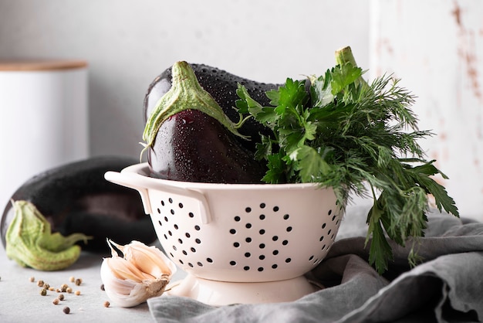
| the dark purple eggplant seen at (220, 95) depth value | 0.83 m |
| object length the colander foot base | 0.12 m |
